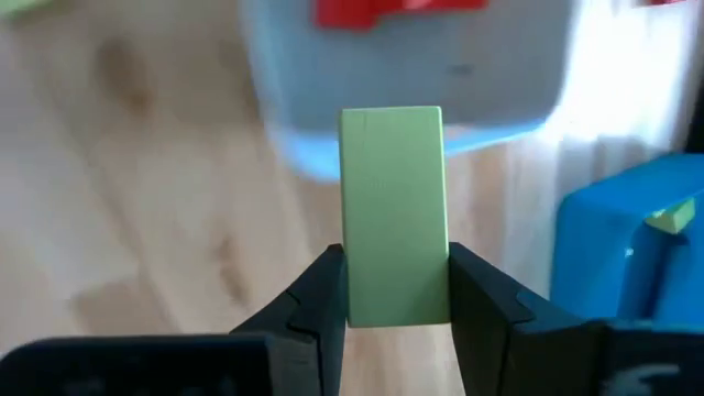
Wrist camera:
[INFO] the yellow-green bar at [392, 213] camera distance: 9.0 cm
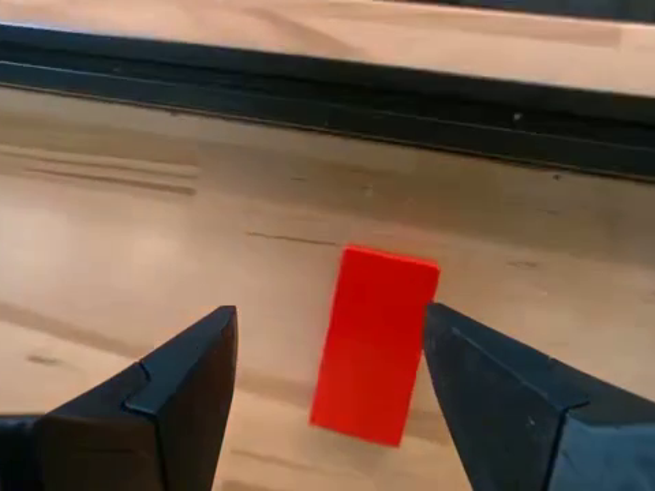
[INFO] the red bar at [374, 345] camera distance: 14.2 cm
